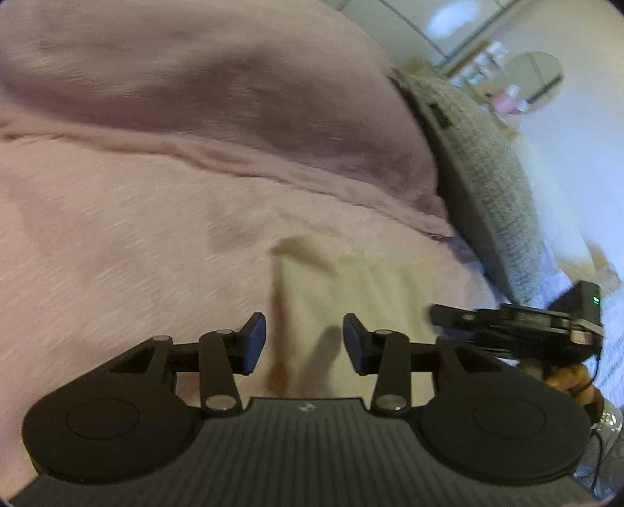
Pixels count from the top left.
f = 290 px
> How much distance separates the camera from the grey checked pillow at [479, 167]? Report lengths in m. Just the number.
0.306
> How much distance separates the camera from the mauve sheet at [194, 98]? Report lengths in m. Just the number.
0.169
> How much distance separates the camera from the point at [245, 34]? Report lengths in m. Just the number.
0.160
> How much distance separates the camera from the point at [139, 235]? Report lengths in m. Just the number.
0.155
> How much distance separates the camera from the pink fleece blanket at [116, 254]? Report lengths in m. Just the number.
0.141
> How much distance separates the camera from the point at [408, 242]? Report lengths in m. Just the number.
0.312
